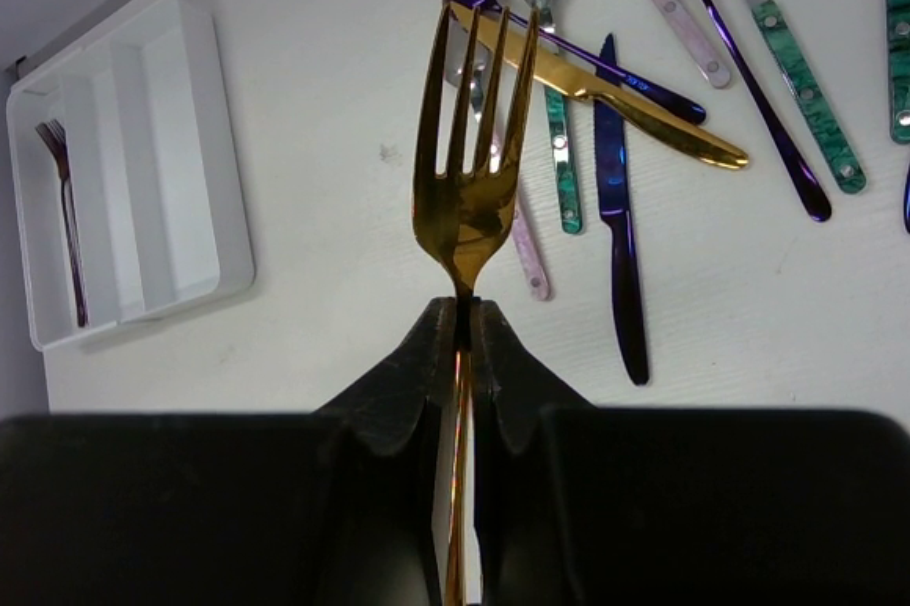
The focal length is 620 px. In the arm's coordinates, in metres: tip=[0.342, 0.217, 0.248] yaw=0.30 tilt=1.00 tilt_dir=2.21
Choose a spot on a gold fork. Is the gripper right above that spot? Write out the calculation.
Gold fork: pixel (465, 211)
Going straight down, the gripper lands at: (660, 285)
Error right in the picture ≈ 0.001 m
Error up in the picture ≈ 0.024 m
Picture right, in the arm's axes = (cos(yaw), sin(yaw)) = (cos(0.30), sin(0.30)) = (0.955, 0.296)
Picture up, in the arm's axes = (-sin(yaw), cos(yaw)) = (-0.296, 0.955)
Move = error right × picture right + error up × picture up = 0.001 × (0.955, 0.296) + 0.024 × (-0.296, 0.955) = (-0.006, 0.023) m
New position = tip + move = (0.342, 0.217) + (-0.006, 0.023) = (0.336, 0.240) m
Distance to move = √((-0.006)² + 0.023²) = 0.024 m
Lined up (within 0.02 m)? 0.024 ≥ 0.02, so no
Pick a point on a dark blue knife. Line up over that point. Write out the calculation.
Dark blue knife: pixel (620, 229)
Going straight down, the gripper lands at: (660, 285)
Error right in the picture ≈ -0.022 m
Error up in the picture ≈ 0.033 m
Picture right, in the arm's axes = (cos(yaw), sin(yaw)) = (cos(0.30), sin(0.30)) = (0.955, 0.296)
Picture up, in the arm's axes = (-sin(yaw), cos(yaw)) = (-0.296, 0.955)
Move = error right × picture right + error up × picture up = -0.022 × (0.955, 0.296) + 0.033 × (-0.296, 0.955) = (-0.031, 0.025) m
New position = tip + move = (0.342, 0.217) + (-0.031, 0.025) = (0.311, 0.242) m
Distance to move = √((-0.031)² + 0.025²) = 0.040 m
Already lined up (within 0.02 m)? 0.040 ≥ 0.02, so no
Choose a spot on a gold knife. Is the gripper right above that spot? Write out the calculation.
Gold knife: pixel (593, 88)
Going straight down, the gripper lands at: (660, 285)
Error right in the picture ≈ -0.034 m
Error up in the picture ≈ 0.119 m
Picture right, in the arm's axes = (cos(yaw), sin(yaw)) = (cos(0.30), sin(0.30)) = (0.955, 0.296)
Picture up, in the arm's axes = (-sin(yaw), cos(yaw)) = (-0.296, 0.955)
Move = error right × picture right + error up × picture up = -0.034 × (0.955, 0.296) + 0.119 × (-0.296, 0.955) = (-0.068, 0.104) m
New position = tip + move = (0.342, 0.217) + (-0.068, 0.104) = (0.274, 0.321) m
Distance to move = √((-0.068)² + 0.104²) = 0.124 m
Lined up (within 0.02 m)? 0.124 ≥ 0.02, so no
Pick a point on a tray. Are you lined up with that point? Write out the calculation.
Tray: pixel (201, 165)
Going straight down, the gripper lands at: (660, 285)
Error right in the picture ≈ -0.349 m
Error up in the picture ≈ 0.094 m
Picture right, in the arm's axes = (cos(yaw), sin(yaw)) = (cos(0.30), sin(0.30)) = (0.955, 0.296)
Picture up, in the arm's axes = (-sin(yaw), cos(yaw)) = (-0.296, 0.955)
Move = error right × picture right + error up × picture up = -0.349 × (0.955, 0.296) + 0.094 × (-0.296, 0.955) = (-0.361, -0.014) m
New position = tip + move = (0.342, 0.217) + (-0.361, -0.014) = (-0.019, 0.203) m
Distance to move = √((-0.361)² + (-0.014)²) = 0.361 m
Lined up (within 0.02 m)? 0.361 ≥ 0.02, so no
